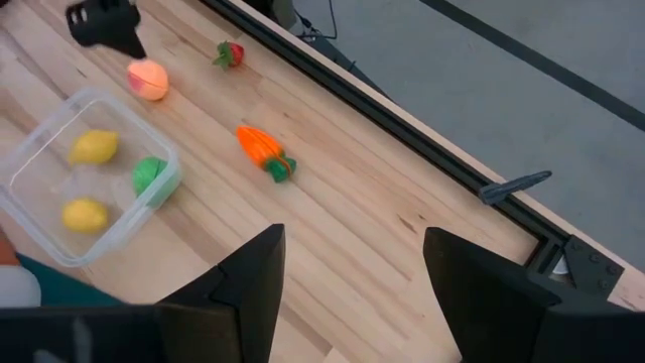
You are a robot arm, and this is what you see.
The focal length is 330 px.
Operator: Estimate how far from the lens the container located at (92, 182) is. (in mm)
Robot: 439 mm
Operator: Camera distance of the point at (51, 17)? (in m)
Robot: 0.524 m
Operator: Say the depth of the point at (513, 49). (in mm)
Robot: 1391 mm
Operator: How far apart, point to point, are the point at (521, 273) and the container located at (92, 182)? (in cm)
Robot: 50.8 cm
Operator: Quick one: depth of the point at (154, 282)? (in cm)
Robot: 39.7 cm
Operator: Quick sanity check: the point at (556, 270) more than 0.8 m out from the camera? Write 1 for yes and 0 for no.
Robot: 0
